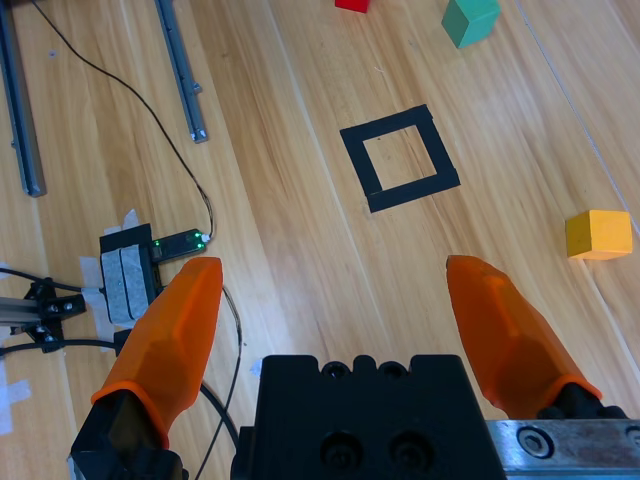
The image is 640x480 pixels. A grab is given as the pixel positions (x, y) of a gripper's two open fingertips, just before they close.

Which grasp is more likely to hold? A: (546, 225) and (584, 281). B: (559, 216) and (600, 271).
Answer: B

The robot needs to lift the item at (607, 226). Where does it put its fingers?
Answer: [[561, 266], [604, 204]]

